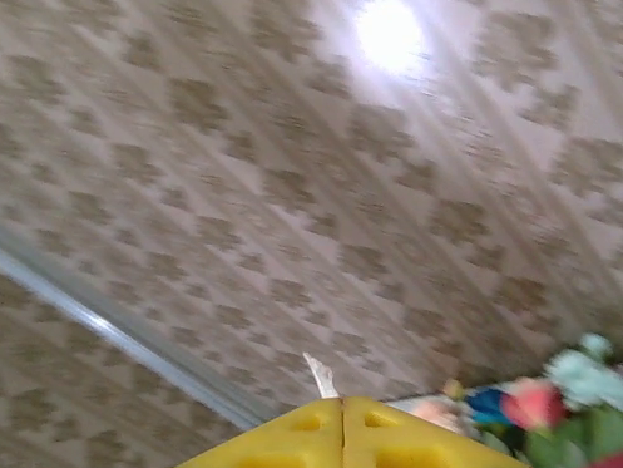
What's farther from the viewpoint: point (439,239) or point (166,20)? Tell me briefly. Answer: point (439,239)
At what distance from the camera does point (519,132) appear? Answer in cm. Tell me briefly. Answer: Estimated at 43.4 cm.
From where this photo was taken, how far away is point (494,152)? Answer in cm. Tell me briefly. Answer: Depth: 45.6 cm.
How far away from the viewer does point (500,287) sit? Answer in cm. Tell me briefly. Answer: Estimated at 57.5 cm.
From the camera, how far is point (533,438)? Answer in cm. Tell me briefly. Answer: The camera is 57.8 cm from point (533,438).
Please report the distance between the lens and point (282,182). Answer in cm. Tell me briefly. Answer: Maybe 56.4 cm.
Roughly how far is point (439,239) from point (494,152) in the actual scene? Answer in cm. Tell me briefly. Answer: Estimated: 13.0 cm.
